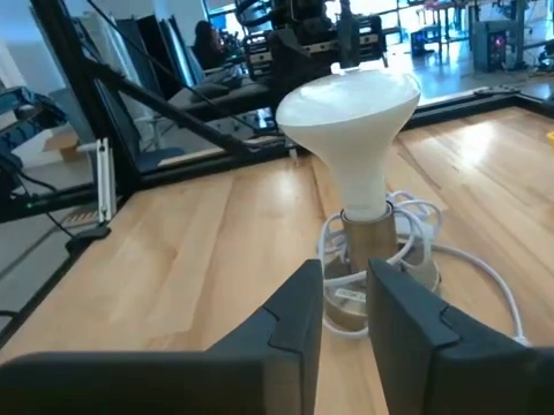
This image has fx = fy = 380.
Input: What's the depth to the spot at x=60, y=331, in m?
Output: around 0.377 meters
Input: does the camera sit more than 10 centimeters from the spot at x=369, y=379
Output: yes
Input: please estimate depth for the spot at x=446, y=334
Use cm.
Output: around 6.1 centimeters
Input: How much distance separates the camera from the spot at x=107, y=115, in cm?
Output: around 65.9 centimeters
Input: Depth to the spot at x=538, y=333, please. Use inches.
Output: around 9.1 inches
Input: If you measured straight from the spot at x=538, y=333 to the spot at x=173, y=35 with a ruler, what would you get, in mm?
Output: around 5954 millimeters
